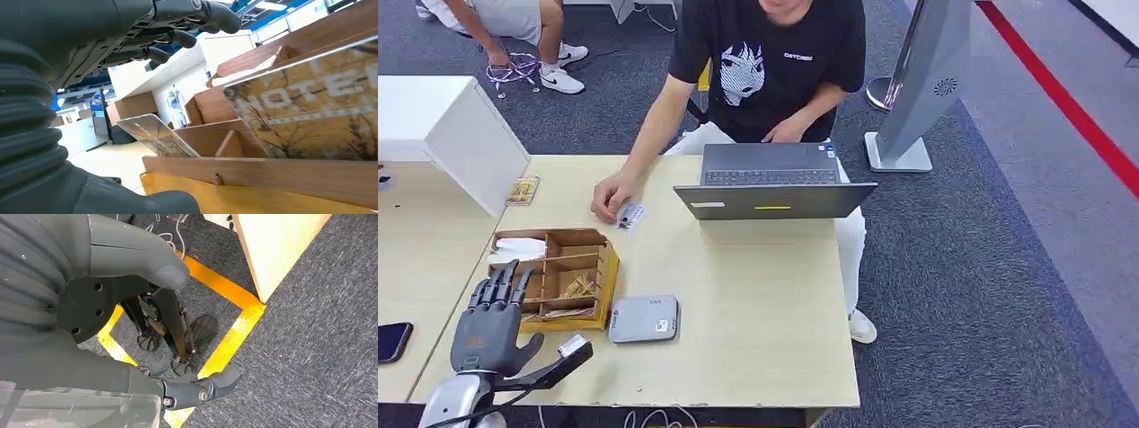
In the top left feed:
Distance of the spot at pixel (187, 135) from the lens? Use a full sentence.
The range from the camera to the spot at pixel (187, 135) is 16.8 cm.
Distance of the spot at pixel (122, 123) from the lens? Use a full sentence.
The distance between the lens and the spot at pixel (122, 123) is 14.0 cm.
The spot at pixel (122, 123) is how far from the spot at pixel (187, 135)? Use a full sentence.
The spot at pixel (187, 135) and the spot at pixel (122, 123) sit about 5.5 cm from each other.
